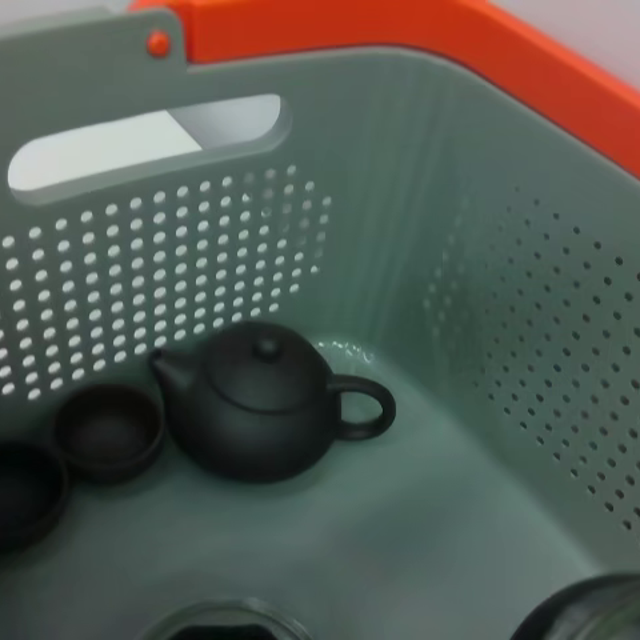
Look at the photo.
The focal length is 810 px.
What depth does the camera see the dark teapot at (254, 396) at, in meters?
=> ~0.344 meters
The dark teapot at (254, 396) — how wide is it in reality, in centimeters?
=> ~8.1 centimeters
